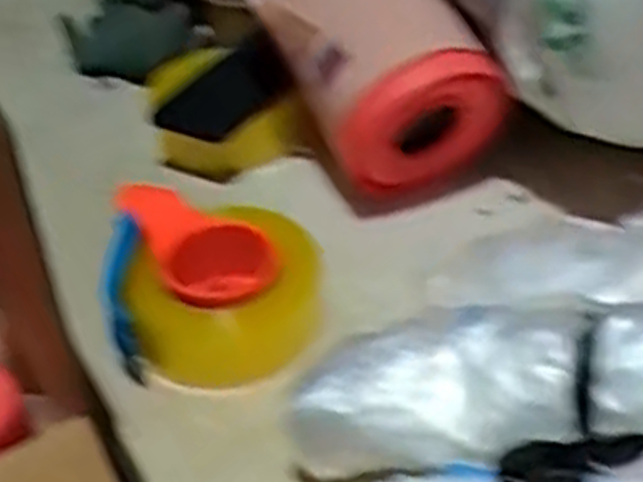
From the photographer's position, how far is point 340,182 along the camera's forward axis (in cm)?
84.3

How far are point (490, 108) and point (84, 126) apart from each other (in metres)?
0.346

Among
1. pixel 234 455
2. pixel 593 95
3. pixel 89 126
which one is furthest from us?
pixel 89 126

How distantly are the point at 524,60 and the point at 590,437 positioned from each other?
1.000ft

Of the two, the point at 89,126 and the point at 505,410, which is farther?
the point at 89,126

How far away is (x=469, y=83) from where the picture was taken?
0.732 meters

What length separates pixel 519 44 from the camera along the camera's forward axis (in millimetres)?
710

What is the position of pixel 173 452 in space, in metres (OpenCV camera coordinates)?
(-0.090, 0.129, 0.629)

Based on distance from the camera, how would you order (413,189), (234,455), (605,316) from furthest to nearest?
(413,189)
(234,455)
(605,316)

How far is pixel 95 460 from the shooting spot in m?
0.560

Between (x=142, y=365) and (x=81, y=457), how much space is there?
106 mm

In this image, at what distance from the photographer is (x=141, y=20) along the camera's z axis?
90.1cm

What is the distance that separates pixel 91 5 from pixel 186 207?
0.940 ft

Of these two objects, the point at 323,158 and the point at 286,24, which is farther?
the point at 323,158

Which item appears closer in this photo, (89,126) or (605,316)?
(605,316)

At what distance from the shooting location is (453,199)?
2.552 feet

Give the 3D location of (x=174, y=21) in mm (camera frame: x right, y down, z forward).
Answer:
(-129, -193, 906)

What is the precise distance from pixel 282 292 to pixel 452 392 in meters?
0.163

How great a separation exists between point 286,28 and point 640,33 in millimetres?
242

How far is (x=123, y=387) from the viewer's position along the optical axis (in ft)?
2.122

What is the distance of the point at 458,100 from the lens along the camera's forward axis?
0.738 m

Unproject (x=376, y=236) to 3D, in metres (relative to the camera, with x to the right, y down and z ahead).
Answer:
(0.040, -0.004, 0.768)

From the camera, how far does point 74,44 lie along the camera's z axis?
35.61 inches
